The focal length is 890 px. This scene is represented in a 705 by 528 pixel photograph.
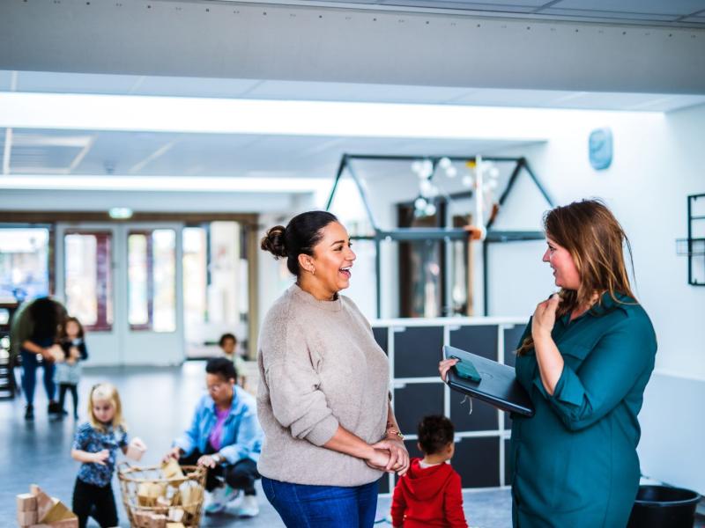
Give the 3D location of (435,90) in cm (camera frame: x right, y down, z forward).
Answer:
(47, -98, 499)

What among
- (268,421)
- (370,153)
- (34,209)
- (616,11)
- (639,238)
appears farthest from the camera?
(34,209)

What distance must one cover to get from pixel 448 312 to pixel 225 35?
224 inches

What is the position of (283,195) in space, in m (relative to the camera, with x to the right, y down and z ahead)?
(-1.01, -1.00, 12.98)

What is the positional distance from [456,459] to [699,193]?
84.5 inches

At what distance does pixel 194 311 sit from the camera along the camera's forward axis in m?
17.9

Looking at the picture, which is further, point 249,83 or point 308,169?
point 308,169

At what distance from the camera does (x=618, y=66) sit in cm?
386

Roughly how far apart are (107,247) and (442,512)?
11238 mm

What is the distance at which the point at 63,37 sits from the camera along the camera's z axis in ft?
10.6

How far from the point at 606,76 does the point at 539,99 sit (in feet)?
4.51

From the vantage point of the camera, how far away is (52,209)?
12.5 m

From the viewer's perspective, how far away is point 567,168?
6.57m

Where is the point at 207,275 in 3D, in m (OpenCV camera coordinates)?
(-2.72, 0.22, 16.58)

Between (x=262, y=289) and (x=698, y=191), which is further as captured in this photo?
(x=262, y=289)

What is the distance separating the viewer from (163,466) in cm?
489

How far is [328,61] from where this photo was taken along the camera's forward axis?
3561 mm

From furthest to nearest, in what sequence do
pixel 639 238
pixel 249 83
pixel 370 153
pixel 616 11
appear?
pixel 370 153 > pixel 639 238 > pixel 249 83 > pixel 616 11

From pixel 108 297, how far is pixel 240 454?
9492mm

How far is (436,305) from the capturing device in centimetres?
902

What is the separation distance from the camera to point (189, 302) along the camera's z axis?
18203mm

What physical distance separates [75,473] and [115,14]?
3973mm

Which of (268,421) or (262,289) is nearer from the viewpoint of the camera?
(268,421)
